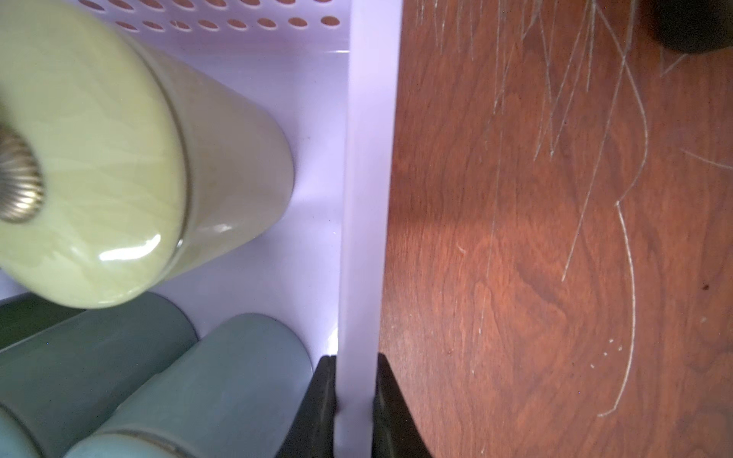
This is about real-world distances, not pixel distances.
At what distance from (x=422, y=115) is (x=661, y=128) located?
0.11 metres

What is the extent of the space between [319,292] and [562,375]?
0.475 ft

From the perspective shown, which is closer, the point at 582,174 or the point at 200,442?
the point at 200,442

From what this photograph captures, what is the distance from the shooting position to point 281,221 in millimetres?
147

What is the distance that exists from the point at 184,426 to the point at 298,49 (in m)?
0.16

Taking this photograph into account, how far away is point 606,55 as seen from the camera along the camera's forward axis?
115 millimetres

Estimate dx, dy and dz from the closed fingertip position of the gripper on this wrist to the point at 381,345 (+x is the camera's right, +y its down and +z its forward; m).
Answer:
(0.015, 0.017, 0.062)

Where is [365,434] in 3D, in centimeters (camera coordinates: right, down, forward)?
(0.2, 4.7, 6.3)

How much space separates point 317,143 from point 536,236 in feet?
0.40

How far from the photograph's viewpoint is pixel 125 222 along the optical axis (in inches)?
2.37

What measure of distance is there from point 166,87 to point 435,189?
0.12 meters

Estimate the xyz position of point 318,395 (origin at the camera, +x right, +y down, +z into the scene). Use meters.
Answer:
(-0.009, 0.038, 0.061)

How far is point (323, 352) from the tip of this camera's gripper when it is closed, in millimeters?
75

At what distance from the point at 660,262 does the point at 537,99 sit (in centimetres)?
9.7

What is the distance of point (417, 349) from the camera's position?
0.15 meters

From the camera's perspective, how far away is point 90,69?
5.5 cm

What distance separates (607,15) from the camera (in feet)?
0.37

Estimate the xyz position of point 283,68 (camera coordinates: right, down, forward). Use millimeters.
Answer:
(-36, -74, 129)

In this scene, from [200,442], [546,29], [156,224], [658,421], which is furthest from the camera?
[658,421]

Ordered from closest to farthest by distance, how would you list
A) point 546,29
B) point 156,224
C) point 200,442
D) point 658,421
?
point 156,224
point 200,442
point 546,29
point 658,421

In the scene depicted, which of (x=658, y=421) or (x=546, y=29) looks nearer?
(x=546, y=29)

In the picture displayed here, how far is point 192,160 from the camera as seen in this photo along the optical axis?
67 mm

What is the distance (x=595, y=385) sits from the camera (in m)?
0.14

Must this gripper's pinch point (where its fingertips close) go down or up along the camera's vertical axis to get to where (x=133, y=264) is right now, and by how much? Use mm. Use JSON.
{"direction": "up", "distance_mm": 42}

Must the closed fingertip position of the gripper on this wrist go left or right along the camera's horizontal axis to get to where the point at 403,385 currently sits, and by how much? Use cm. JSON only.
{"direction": "right", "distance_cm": 2.8}

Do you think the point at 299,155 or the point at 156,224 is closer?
the point at 156,224

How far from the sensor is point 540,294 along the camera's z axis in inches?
5.43
